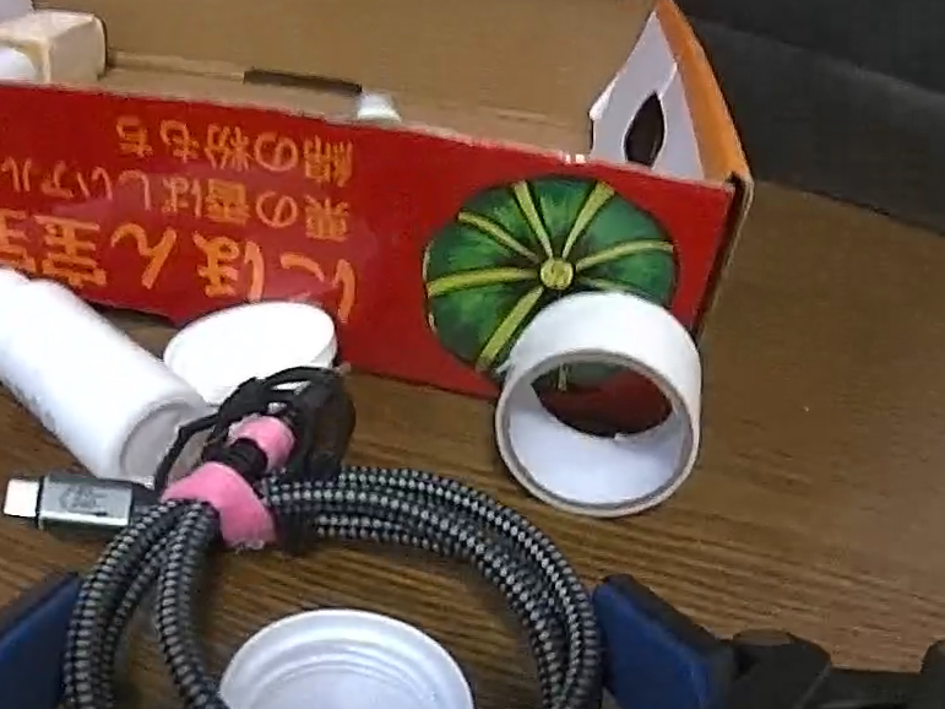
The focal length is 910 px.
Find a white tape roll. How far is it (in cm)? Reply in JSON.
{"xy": [582, 472], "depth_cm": 20.3}
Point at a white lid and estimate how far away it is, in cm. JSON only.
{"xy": [242, 345], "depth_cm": 21.4}
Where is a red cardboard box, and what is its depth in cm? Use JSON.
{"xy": [207, 146], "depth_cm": 20.8}
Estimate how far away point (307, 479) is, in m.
0.165
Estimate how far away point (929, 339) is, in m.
0.281
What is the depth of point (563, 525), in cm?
19.9
